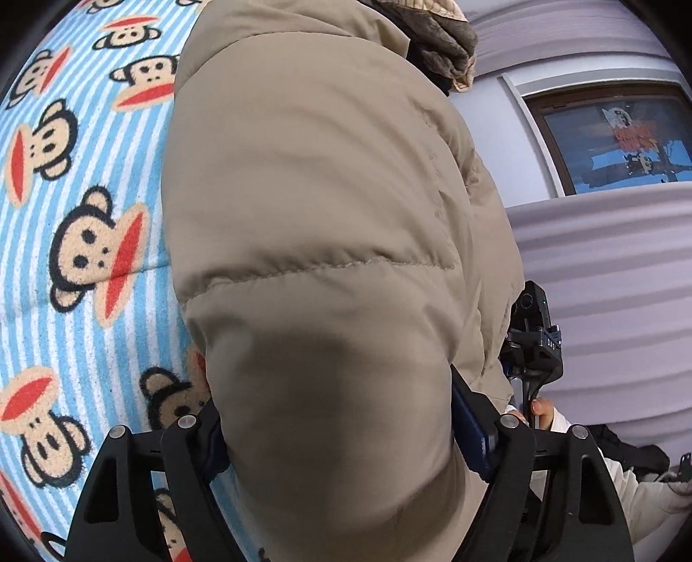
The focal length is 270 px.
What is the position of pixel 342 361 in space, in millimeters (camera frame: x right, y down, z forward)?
(-2, 19, 76)

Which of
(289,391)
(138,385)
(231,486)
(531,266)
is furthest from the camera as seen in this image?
(531,266)

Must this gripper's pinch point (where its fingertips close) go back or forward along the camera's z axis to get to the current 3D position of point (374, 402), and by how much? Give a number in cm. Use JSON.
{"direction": "back", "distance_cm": 5.5}

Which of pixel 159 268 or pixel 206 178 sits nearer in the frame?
pixel 206 178

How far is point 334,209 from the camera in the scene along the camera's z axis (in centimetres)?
8.0

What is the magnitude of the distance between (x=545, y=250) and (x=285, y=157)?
103.3 cm

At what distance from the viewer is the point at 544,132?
873mm

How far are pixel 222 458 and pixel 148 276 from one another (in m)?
0.12

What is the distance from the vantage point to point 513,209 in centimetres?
84.0

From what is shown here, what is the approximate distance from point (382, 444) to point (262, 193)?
0.09 metres

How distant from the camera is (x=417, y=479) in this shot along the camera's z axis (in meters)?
0.08

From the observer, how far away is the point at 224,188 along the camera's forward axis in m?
0.08

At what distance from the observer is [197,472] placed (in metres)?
0.05

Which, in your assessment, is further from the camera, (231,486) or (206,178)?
(231,486)

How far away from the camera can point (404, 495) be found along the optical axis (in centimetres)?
7.4

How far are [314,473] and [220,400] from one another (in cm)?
4.0

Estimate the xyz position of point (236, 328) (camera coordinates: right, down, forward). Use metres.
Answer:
(-0.034, 0.010, 0.077)

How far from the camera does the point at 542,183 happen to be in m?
0.83

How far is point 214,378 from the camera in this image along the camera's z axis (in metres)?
0.08

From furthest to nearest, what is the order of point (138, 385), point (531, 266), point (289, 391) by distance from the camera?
1. point (531, 266)
2. point (138, 385)
3. point (289, 391)

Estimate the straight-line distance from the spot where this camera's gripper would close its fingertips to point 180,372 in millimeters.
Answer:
105

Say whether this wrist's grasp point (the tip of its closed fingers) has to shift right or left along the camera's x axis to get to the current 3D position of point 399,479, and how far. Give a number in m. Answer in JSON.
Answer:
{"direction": "right", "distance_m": 0.018}

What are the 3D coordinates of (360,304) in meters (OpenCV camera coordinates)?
(0.004, 0.003, 0.077)

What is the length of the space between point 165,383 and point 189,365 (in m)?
0.02

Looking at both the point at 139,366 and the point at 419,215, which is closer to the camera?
the point at 419,215

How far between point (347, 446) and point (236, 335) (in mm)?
48

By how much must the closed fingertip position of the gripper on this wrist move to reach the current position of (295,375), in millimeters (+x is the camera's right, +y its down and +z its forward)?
(-15, -11, -56)
